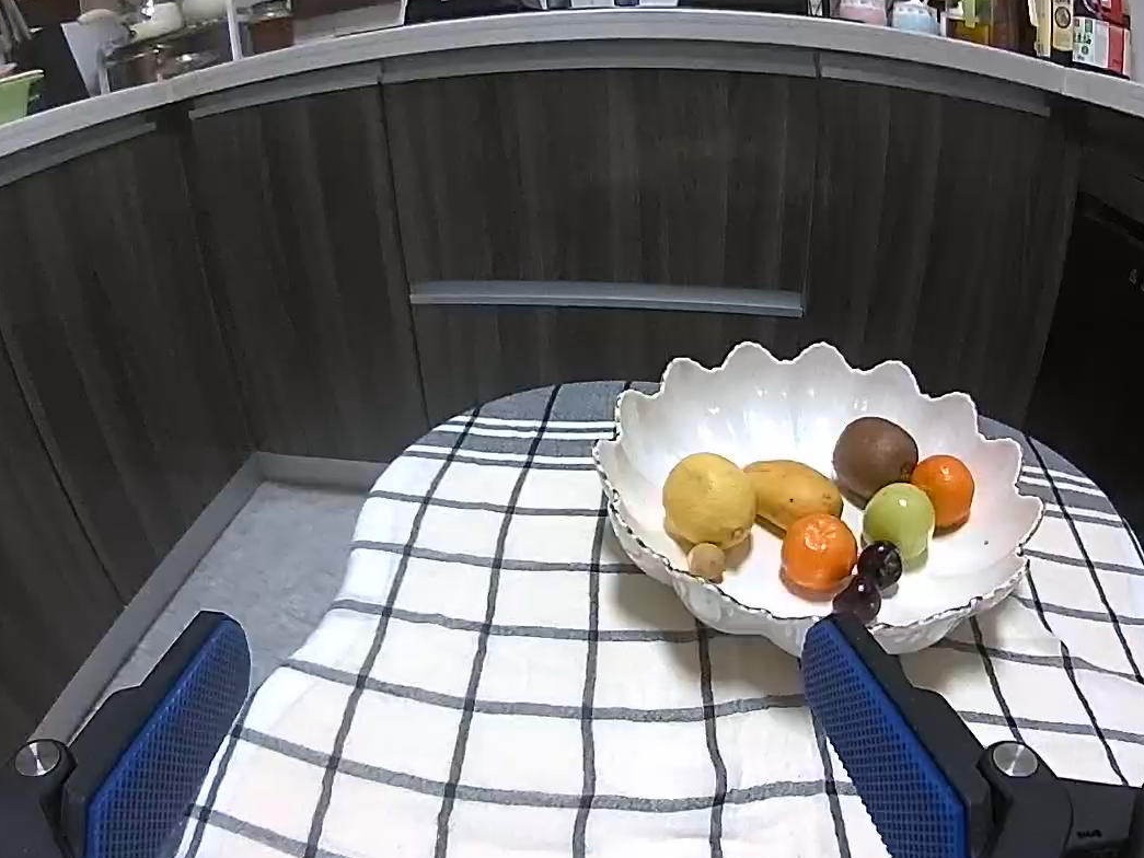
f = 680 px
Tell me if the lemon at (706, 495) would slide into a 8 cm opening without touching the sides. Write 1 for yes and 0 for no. 1
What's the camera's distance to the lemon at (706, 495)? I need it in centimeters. Its depth is about 38 cm.
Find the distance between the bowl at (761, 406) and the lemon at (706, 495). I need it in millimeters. 147 mm
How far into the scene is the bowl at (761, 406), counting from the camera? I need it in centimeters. The camera is 50 cm from the bowl at (761, 406).
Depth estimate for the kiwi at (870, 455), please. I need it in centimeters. 41 cm or so.
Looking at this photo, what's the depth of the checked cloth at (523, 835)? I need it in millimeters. It's roughly 264 mm from the lens.
